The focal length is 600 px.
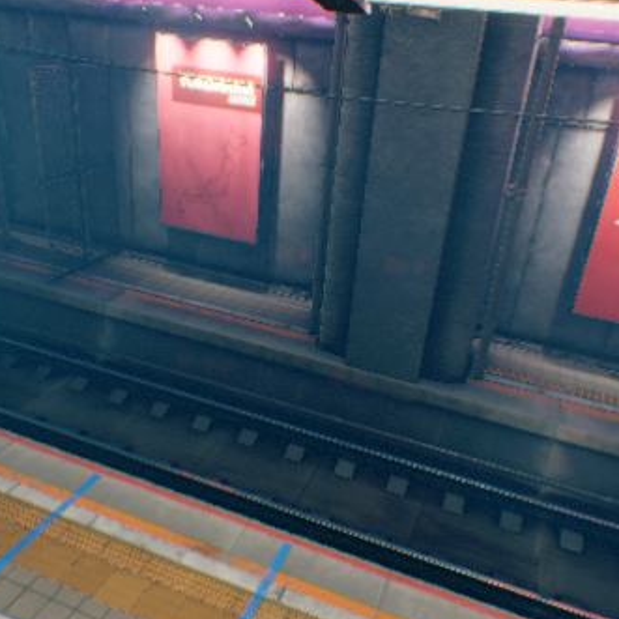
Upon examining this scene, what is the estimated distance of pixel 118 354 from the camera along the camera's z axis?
13811 mm

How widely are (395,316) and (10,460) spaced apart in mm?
6882

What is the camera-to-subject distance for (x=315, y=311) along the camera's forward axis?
1303 cm

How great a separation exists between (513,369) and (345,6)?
10.3 meters

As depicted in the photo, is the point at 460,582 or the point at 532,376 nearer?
the point at 460,582

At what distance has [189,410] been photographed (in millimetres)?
12512

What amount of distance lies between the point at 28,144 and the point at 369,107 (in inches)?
422

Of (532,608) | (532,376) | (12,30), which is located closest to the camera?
(532,608)

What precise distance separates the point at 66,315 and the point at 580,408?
11635mm

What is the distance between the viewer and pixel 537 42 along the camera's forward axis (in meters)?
9.98

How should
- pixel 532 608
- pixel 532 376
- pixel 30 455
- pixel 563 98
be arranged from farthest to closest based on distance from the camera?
pixel 532 376
pixel 563 98
pixel 30 455
pixel 532 608

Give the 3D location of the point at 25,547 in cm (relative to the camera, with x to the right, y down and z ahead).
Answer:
(-358, 300, 762)

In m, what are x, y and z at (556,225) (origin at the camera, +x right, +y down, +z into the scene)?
(5.10, -1.73, 12.24)

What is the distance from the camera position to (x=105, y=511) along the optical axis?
8.27 m

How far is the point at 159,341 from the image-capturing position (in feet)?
45.1

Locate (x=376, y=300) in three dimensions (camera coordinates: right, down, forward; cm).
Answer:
(130, -18, 1139)

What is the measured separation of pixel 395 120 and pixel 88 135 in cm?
928

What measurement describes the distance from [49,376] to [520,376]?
1010 cm

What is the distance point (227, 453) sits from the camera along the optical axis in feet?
37.3

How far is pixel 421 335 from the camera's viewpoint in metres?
11.3

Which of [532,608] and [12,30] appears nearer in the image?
[532,608]

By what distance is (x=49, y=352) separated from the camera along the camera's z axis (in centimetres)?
1345

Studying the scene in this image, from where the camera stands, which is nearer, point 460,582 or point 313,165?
point 460,582
